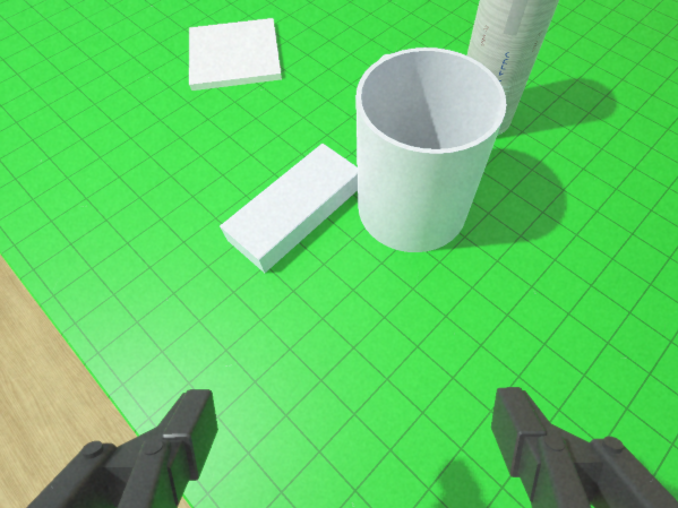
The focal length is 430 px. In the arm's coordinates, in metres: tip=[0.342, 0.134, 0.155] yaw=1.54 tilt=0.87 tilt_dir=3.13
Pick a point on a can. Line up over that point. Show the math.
Can: at (511, 43)
Going straight down, the gripper lands at: (359, 451)
Error right in the image ≈ 0.110 m
Error up in the image ≈ 0.262 m
Image right, in the arm's axes = (cos(yaw), sin(yaw)) = (cos(1.54), sin(1.54)) = (0.031, 1.000)
Image up, in the arm's axes = (-sin(yaw), cos(yaw)) = (-1.000, 0.031)
Move = error right * image right + error up * image up = 0.110 * (0.031, 1.000) + 0.262 * (-1.000, 0.031) = (-0.259, 0.118) m
Goal = tip + move = (0.342, 0.134) + (-0.259, 0.118) = (0.083, 0.252) m
Distance to move = sqrt((-0.259)^2 + 0.118^2) = 0.285 m
Lined up before moving (within 0.02 m)? 0.285 >= 0.02, so no
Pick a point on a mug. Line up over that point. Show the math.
Mug: at (428, 117)
Going straight down, the gripper lands at: (359, 451)
Error right in the image ≈ 0.054 m
Error up in the image ≈ 0.232 m
Image right, in the arm's axes = (cos(yaw), sin(yaw)) = (cos(1.54), sin(1.54)) = (0.031, 1.000)
Image up, in the arm's axes = (-sin(yaw), cos(yaw)) = (-1.000, 0.031)
Move = error right * image right + error up * image up = 0.054 * (0.031, 1.000) + 0.232 * (-1.000, 0.031) = (-0.230, 0.061) m
Goal = tip + move = (0.342, 0.134) + (-0.230, 0.061) = (0.112, 0.195) m
Distance to move = sqrt((-0.230)^2 + 0.061^2) = 0.238 m
Lined up before moving (within 0.02 m)? 0.238 >= 0.02, so no
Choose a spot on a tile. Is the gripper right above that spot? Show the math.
Tile: at (233, 54)
Going straight down, the gripper lands at: (359, 451)
Error right in the image ≈ -0.126 m
Error up in the image ≈ 0.373 m
Image right, in the arm's axes = (cos(yaw), sin(yaw)) = (cos(1.54), sin(1.54)) = (0.031, 1.000)
Image up, in the arm's axes = (-sin(yaw), cos(yaw)) = (-1.000, 0.031)
Move = error right * image right + error up * image up = -0.126 * (0.031, 1.000) + 0.373 * (-1.000, 0.031) = (-0.377, -0.114) m
Goal = tip + move = (0.342, 0.134) + (-0.377, -0.114) = (-0.035, 0.020) m
Distance to move = sqrt((-0.377)^2 + (-0.114)^2) = 0.394 m
Lined up (within 0.02 m)? 0.394 >= 0.02, so no
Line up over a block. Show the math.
Block: at (291, 207)
Going straight down, the gripper lands at: (359, 451)
Error right in the image ≈ -0.051 m
Error up in the image ≈ 0.174 m
Image right, in the arm's axes = (cos(yaw), sin(yaw)) = (cos(1.54), sin(1.54)) = (0.031, 1.000)
Image up, in the arm's axes = (-sin(yaw), cos(yaw)) = (-1.000, 0.031)
Move = error right * image right + error up * image up = -0.051 * (0.031, 1.000) + 0.174 * (-1.000, 0.031) = (-0.176, -0.046) m
Goal = tip + move = (0.342, 0.134) + (-0.176, -0.046) = (0.166, 0.088) m
Distance to move = sqrt((-0.176)^2 + (-0.046)^2) = 0.182 m
Lined up before moving (within 0.02 m)? 0.182 >= 0.02, so no
